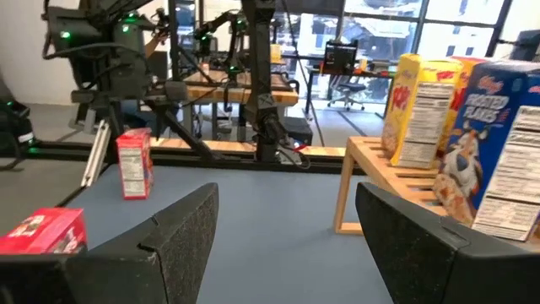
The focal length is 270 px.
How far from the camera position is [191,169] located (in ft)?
2.150

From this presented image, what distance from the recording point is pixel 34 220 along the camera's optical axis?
0.255 metres

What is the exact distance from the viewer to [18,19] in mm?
3254

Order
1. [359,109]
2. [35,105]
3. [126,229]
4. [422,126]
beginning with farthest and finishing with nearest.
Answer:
[359,109] → [35,105] → [126,229] → [422,126]

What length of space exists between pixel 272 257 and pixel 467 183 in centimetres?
27.5

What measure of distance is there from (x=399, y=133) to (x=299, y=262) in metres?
0.226

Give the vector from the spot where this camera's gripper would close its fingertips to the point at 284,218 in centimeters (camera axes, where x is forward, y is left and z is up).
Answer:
(38.7, -2.0, -10.2)

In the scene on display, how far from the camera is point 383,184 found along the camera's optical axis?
297 mm

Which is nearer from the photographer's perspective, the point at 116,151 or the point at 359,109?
the point at 116,151

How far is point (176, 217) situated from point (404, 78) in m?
0.311

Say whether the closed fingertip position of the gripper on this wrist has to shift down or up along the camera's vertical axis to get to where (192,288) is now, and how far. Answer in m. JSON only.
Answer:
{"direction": "down", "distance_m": 0.022}

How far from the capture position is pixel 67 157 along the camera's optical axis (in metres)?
0.657

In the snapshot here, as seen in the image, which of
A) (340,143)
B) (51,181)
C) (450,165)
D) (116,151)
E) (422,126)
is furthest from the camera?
(340,143)

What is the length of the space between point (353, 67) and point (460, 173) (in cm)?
381.0

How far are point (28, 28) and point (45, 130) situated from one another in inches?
57.48

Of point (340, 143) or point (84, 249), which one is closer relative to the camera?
point (84, 249)

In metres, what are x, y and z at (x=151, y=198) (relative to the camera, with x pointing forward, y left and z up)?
(0.526, 0.222, -0.092)

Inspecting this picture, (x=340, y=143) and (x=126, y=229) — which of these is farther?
(x=340, y=143)

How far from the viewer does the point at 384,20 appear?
4143 mm

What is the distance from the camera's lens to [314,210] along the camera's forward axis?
0.526 metres

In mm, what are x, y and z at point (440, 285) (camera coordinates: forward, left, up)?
(64, -40, -31)

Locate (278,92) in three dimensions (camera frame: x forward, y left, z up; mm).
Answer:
(1693, -64, 357)

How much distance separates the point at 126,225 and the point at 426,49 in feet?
16.302

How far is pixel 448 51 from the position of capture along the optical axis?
4.226 m

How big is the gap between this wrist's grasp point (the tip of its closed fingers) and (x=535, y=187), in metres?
0.188

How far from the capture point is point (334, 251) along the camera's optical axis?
0.424 metres

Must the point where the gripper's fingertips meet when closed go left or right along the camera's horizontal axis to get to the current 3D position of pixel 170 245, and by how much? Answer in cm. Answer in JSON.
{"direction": "left", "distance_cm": 3.3}
